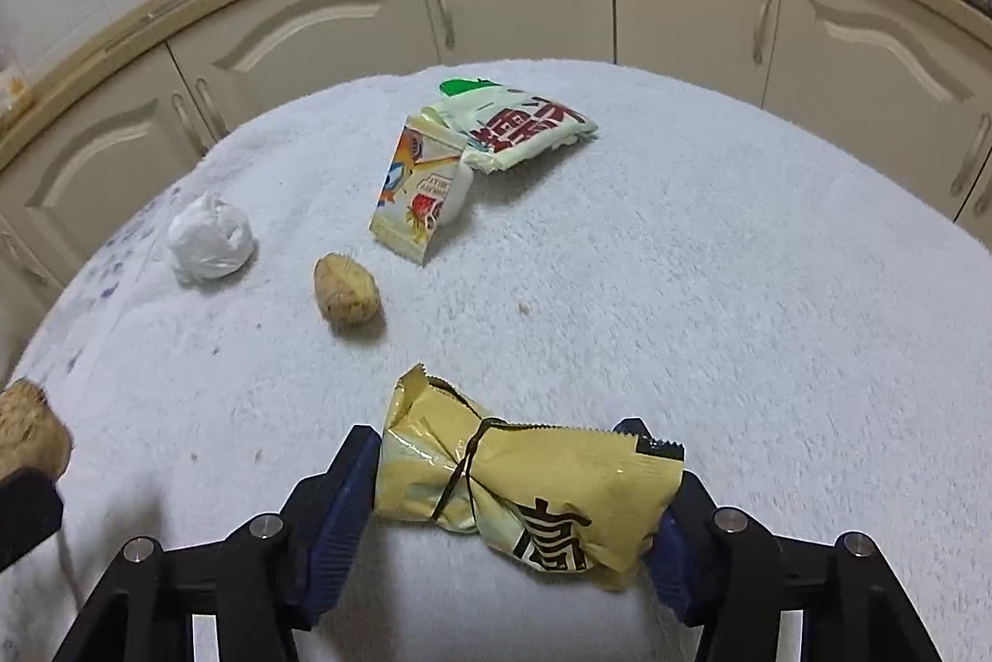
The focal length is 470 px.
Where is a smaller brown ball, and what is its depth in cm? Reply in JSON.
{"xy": [347, 297], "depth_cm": 14.9}
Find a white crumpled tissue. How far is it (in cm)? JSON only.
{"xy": [211, 240], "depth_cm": 17.1}
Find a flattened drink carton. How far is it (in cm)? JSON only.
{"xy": [421, 187], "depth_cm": 16.8}
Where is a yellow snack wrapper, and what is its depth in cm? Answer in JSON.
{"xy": [526, 489], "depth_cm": 9.2}
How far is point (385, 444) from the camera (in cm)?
10.9
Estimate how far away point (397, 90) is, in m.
0.267
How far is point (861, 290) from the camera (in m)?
0.136
